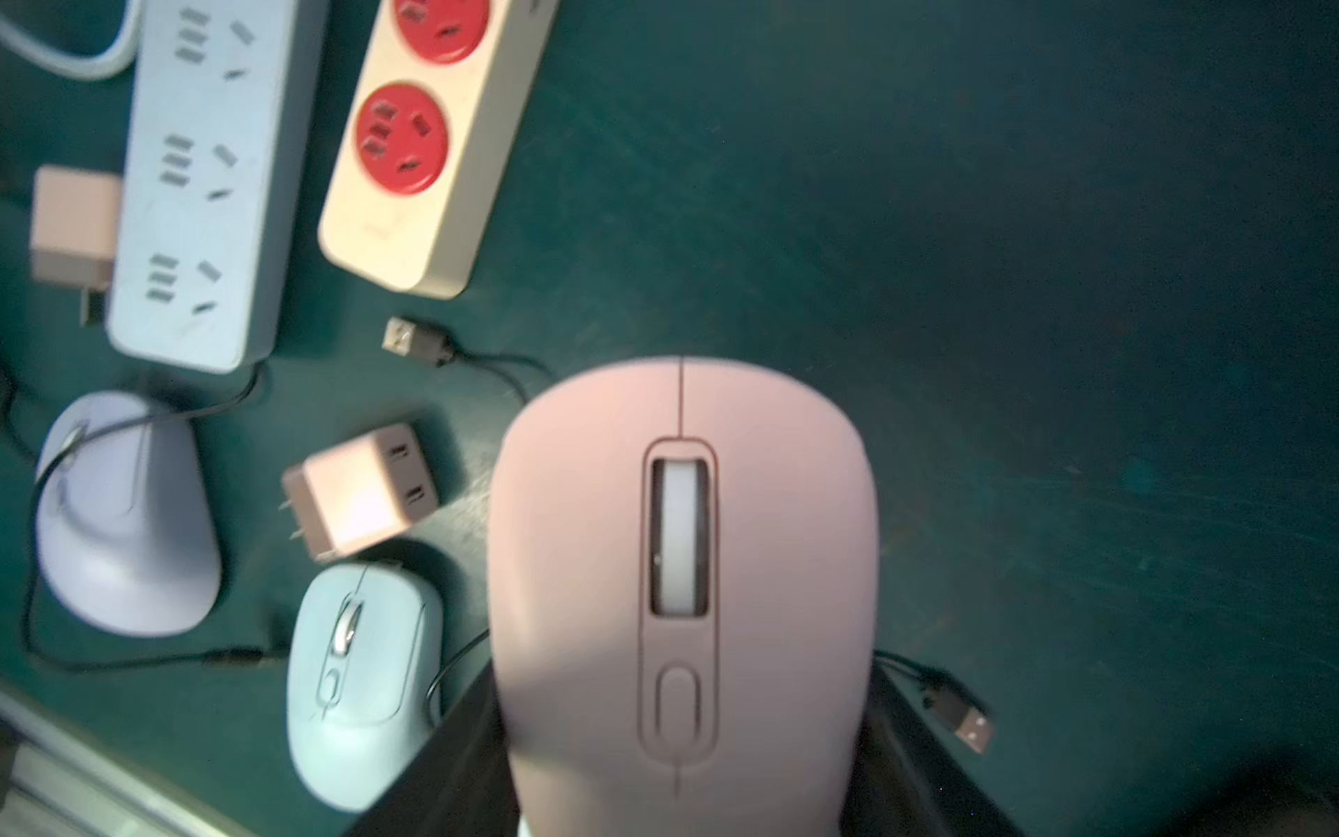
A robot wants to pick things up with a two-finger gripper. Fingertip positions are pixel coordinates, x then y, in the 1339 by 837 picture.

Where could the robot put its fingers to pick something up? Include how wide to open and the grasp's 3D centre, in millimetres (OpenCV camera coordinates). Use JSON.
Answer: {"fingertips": [[302, 437], [465, 529]], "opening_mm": 85, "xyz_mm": [-128, 36, 208]}

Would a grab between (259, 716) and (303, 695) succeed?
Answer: No

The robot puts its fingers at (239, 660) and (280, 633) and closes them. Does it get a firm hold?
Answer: Yes

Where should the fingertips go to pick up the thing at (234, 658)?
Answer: [[229, 582], [287, 706]]

